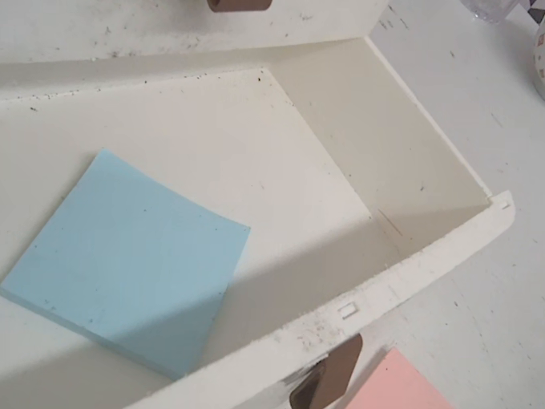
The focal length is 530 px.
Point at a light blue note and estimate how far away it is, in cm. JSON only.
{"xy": [128, 264], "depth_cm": 23.6}
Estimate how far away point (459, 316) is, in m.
0.325
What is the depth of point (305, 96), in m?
0.336
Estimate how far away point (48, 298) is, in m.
0.212
